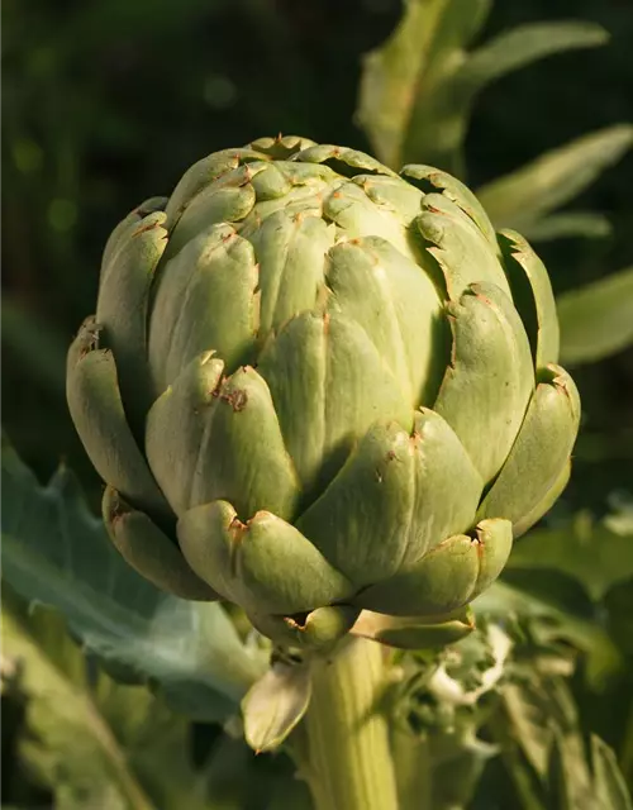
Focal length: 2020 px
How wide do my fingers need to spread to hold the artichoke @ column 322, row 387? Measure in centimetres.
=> Probably around 9.7 cm.
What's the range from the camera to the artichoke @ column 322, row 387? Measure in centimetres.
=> Maybe 37.9 cm.
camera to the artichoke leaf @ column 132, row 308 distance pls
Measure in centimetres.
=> Roughly 40.0 cm from the viewpoint.
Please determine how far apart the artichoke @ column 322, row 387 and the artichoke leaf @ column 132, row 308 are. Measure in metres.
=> Straight line: 0.046 m.
